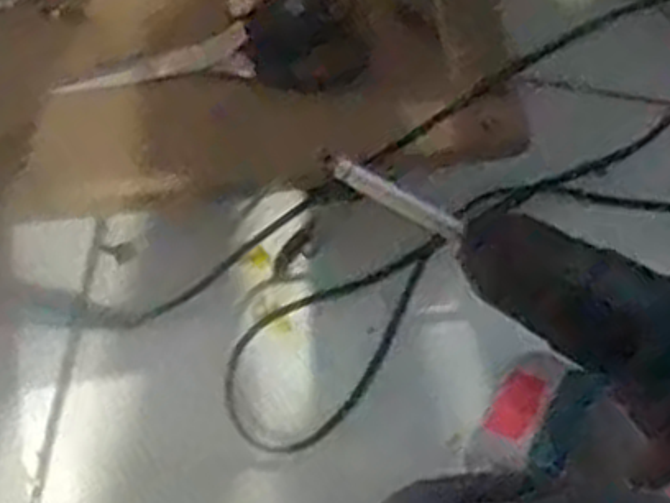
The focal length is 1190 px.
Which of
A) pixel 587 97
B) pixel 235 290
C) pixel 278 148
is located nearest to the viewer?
pixel 278 148

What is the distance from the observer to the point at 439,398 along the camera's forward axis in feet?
2.10

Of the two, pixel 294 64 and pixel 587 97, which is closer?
pixel 294 64

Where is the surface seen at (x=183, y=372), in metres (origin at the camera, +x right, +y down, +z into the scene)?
(-0.082, 0.064, 0.639)

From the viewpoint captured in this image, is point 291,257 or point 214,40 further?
point 291,257

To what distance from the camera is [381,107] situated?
61.4 centimetres

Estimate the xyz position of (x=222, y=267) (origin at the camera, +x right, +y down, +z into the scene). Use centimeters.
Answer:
(-6.3, 0.8, 65.9)

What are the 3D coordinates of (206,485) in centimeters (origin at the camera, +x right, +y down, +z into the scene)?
(-6.7, 12.1, 62.4)

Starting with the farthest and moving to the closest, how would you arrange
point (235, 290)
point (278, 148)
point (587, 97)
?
point (587, 97) > point (235, 290) > point (278, 148)

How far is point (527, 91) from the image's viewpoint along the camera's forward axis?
741 millimetres

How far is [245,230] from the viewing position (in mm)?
662

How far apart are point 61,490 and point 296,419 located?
12.5 cm

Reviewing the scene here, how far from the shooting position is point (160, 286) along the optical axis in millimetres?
651

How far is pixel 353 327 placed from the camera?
64.7 cm

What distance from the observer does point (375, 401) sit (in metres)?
0.64

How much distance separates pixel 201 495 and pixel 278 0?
259 millimetres

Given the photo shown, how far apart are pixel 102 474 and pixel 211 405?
6.6cm

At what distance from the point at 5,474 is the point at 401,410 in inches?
8.14

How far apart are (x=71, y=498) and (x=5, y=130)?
195 millimetres

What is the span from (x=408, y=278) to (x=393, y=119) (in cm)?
9.1

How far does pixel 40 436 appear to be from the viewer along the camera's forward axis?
24.27 inches

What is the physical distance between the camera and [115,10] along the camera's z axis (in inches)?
24.43
